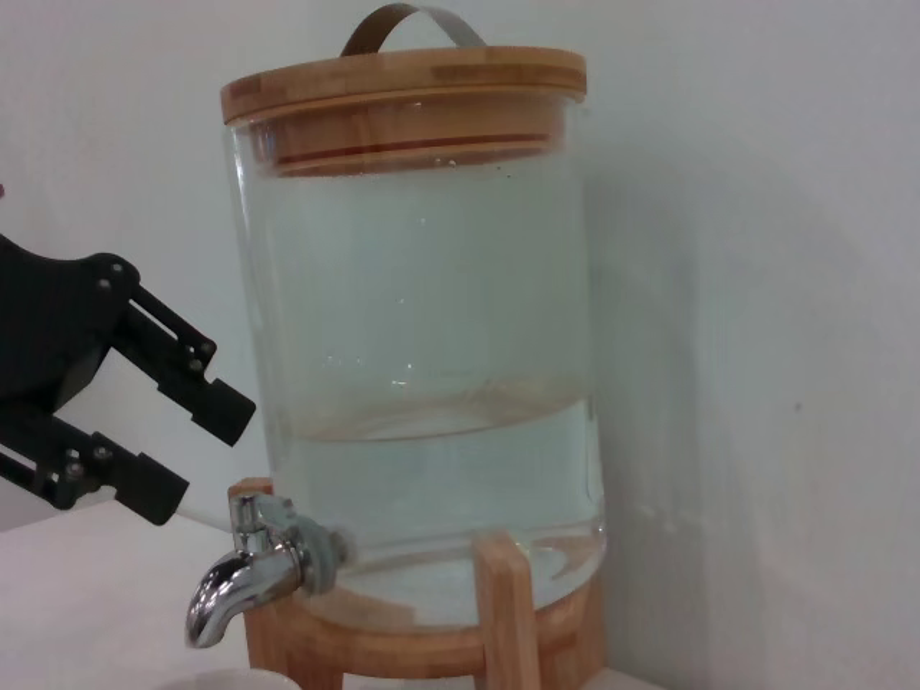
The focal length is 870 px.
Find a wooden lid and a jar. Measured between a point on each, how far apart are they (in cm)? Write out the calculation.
Wooden lid: at (375, 78), depth ≈ 30.0 cm
Jar: at (413, 250), depth ≈ 32.7 cm
Difference in the image plane ≈ 5.7 cm
Depth difference = 32.7 - 30.0 = 2.7 cm
Distance = √(difference in the image plane² + depth difference²) = √(5.7² + 2.7²) = 6.3 cm
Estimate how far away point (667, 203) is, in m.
0.431
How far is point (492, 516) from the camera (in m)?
0.344
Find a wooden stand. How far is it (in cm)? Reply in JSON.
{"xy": [522, 647], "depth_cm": 30.9}
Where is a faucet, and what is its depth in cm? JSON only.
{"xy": [282, 554], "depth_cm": 34.5}
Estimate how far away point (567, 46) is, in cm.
45.3
